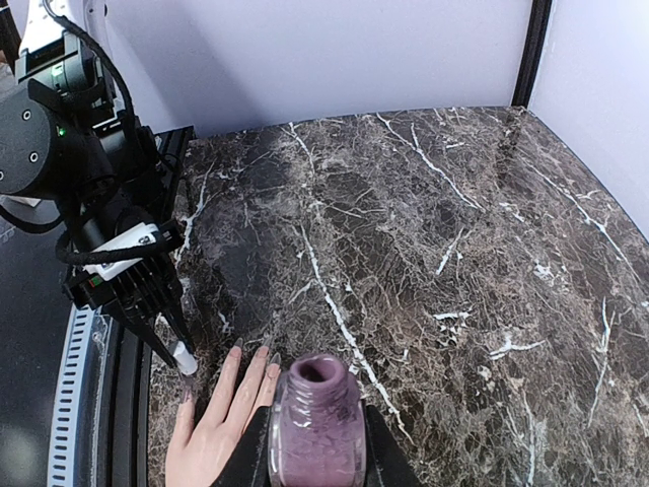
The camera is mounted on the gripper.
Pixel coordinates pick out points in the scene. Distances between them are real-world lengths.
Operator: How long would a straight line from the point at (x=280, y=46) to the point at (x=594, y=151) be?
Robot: Around 24.2 inches
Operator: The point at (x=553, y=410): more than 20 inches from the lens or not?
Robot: No
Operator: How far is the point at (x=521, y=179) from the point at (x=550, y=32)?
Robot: Around 14.9 inches
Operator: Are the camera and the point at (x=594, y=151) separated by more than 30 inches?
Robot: No
